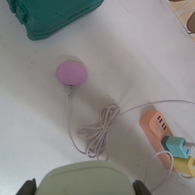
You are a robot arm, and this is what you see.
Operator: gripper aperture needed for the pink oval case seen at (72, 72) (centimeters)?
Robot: The true width of the pink oval case seen at (72, 72) is 6.1 centimeters.
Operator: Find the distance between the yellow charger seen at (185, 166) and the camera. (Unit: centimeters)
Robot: The z-distance from the camera to the yellow charger seen at (185, 166) is 34.4 centimeters.
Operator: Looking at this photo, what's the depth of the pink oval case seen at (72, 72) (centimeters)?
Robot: The range from the camera to the pink oval case seen at (72, 72) is 28.1 centimeters.
